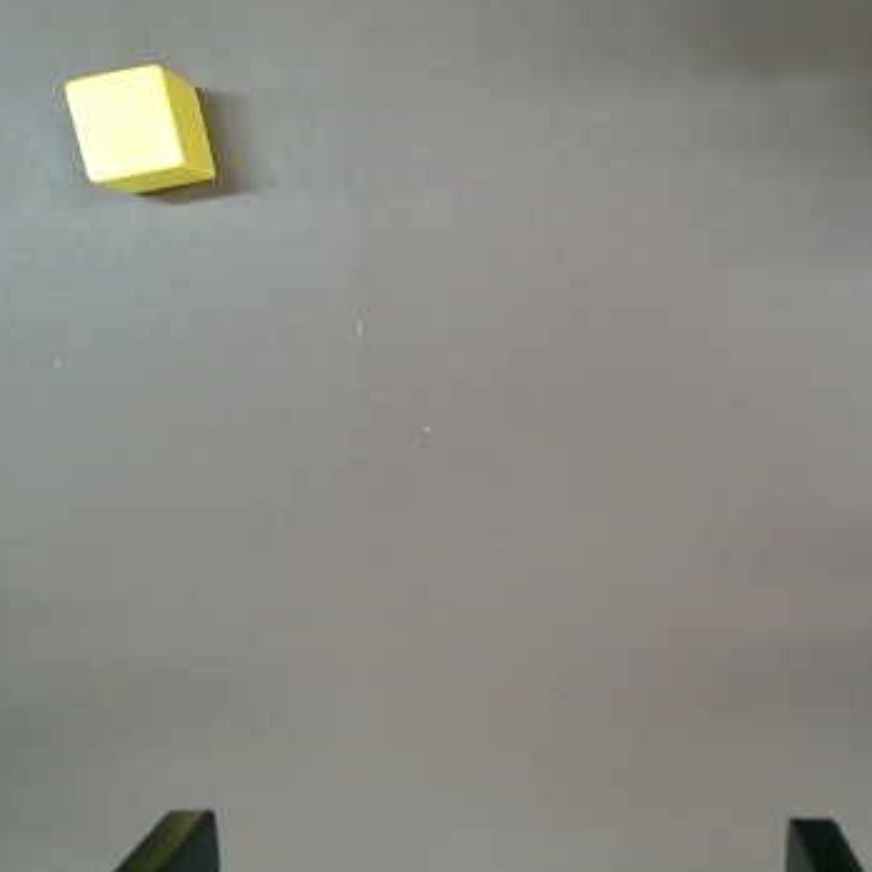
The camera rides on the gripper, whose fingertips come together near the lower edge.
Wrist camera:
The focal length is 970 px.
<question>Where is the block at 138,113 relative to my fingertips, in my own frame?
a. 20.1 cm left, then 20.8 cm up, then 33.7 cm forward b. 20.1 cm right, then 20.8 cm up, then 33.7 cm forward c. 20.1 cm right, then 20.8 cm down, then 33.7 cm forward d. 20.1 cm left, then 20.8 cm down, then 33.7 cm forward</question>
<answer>a.</answer>
